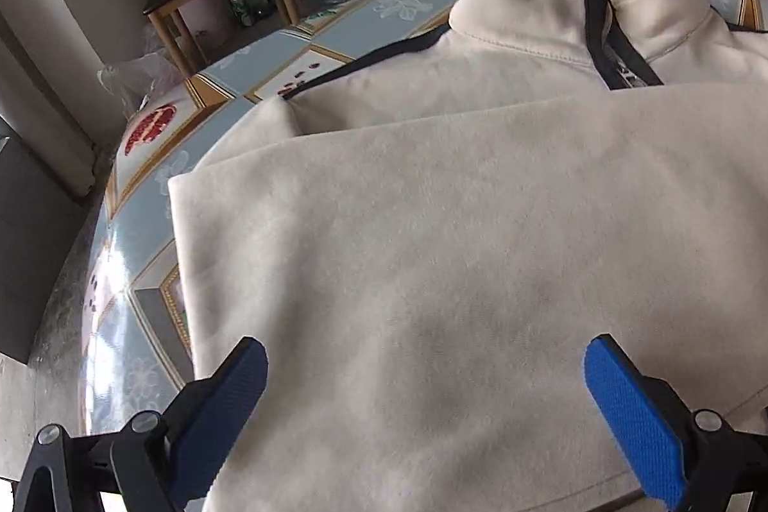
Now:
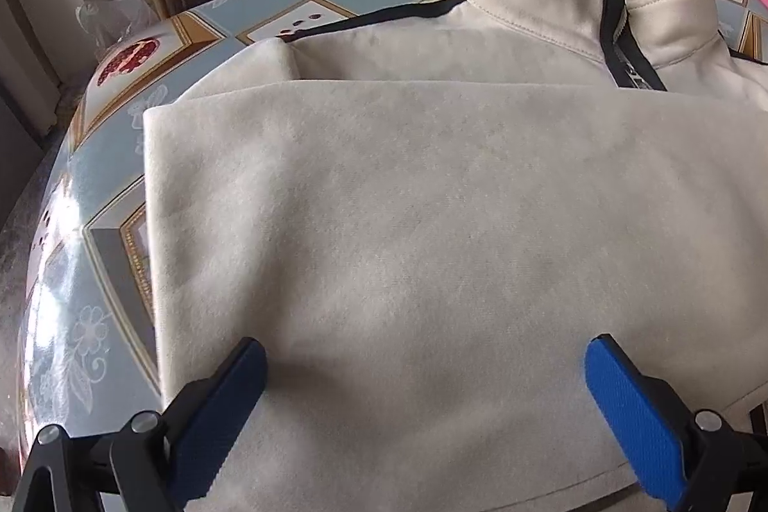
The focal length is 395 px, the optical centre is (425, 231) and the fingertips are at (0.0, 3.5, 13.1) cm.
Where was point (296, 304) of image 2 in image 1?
[312, 341]
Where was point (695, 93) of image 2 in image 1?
[691, 79]
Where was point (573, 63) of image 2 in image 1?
[561, 72]
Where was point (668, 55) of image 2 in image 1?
[661, 44]
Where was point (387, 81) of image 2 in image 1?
[380, 125]
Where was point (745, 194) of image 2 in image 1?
[752, 176]
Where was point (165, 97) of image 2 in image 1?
[187, 163]
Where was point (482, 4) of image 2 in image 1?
[466, 30]
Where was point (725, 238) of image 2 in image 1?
[727, 229]
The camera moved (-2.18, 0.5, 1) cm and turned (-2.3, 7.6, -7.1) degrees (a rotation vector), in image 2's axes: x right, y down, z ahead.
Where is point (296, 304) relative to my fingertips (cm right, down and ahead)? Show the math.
Same point in image 1: (312, 341)
Lens distortion: small
Corrected for the turn = (312, 341) rotated by (2.3, -7.6, 7.1) degrees = (242, 311)
Shift in x = 242 - 296 = -54 px
Pixels from centre = 242 - 425 = -183 px
Depth = (focal length * move right - pixels from centre * move ahead) / shift = (395 * (-2.18) - (-183) * 1) / (-54) = (-861.1 - (-183)) / (-54) = -678.1 / (-54) = 12.6 cm
Right of the camera: about -4.3 cm
Down from the camera: about 2.5 cm
From the fingertips = (right, down, depth) - fingertips = (-4.3, 2.5, 12.6) - (0.0, 3.5, 13.1) = (-4.3, -1.0, -0.5) cm
Would the fingertips close on that exact spot? maybe
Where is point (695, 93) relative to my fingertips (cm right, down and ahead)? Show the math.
Same point in image 1: (691, 79)
Lens distortion: noticeable, but triangulation still works here
Corrected for the turn = (691, 79) rotated by (2.3, -7.6, 7.1) degrees = (640, 102)
Shift in x = 640 - 695 = -55 px
Pixels from centre = 640 - 425 = 215 px
Depth = (focal length * move right - pixels from centre * move ahead) / shift = (395 * (-2.18) - 215 * 1) / (-55) = (-861.1 - 215) / (-55) = -1076.1 / (-55) = 19.6 cm
Right of the camera: about 17.1 cm
Down from the camera: about -8.8 cm
From the fingertips = (right, down, depth) - fingertips = (17.1, -8.8, 19.6) - (0.0, 3.5, 13.1) = (17.1, -12.3, 6.5) cm
Would the fingertips close on that exact spot? no
